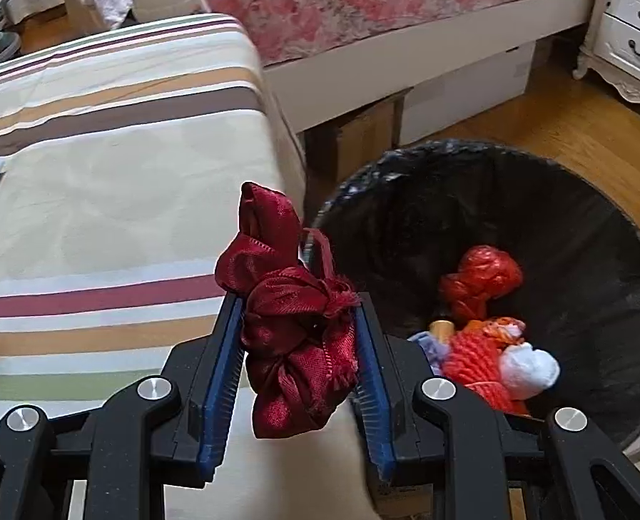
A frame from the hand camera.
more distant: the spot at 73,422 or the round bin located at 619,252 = round bin located at 619,252
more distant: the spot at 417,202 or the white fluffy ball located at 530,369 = spot at 417,202
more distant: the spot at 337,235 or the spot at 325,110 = spot at 325,110
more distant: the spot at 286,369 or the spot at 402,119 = spot at 402,119
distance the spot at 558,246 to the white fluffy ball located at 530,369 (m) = 0.114
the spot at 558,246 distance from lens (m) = 0.338
